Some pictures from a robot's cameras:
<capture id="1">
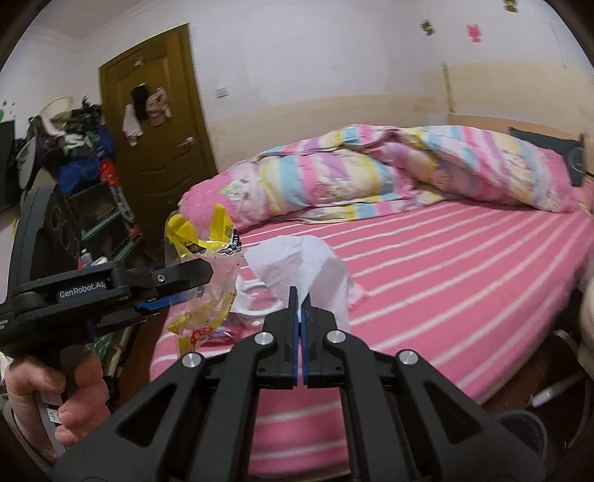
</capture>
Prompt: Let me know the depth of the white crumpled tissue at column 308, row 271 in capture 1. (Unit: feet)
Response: ~0.4 feet

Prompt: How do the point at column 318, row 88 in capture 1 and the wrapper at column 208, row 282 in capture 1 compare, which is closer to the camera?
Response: the wrapper at column 208, row 282 in capture 1

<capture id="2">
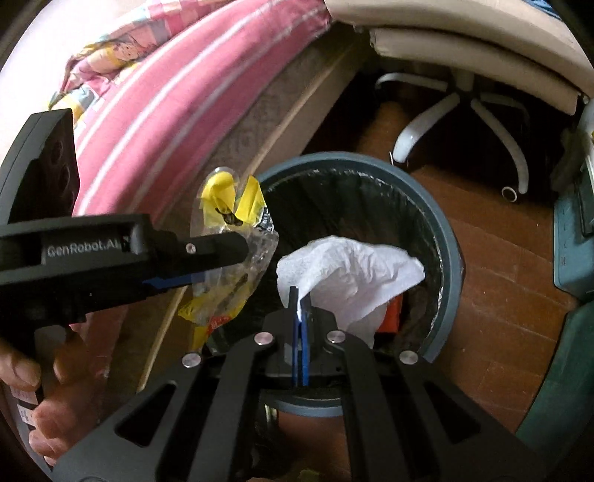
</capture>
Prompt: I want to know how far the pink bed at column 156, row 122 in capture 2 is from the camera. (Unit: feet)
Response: ~0.7 feet

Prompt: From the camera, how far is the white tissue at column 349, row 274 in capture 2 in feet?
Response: ~0.4 feet

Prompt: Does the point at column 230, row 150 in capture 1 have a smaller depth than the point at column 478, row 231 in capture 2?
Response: no

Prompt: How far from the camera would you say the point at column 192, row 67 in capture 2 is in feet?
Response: ~0.8 feet

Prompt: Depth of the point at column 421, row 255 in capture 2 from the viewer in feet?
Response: ~0.8 feet

